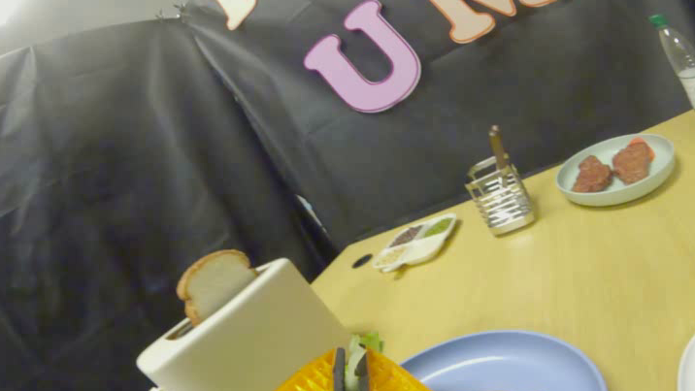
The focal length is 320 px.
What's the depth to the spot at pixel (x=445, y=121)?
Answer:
Approximately 78.3 cm
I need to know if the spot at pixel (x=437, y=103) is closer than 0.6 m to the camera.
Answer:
No
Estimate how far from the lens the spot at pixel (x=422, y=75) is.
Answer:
Approximately 75.8 cm
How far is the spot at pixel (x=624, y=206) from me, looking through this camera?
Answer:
Approximately 30.1 cm
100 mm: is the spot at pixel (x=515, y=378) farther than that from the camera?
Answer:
Yes
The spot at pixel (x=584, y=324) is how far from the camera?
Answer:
Approximately 19.9 cm
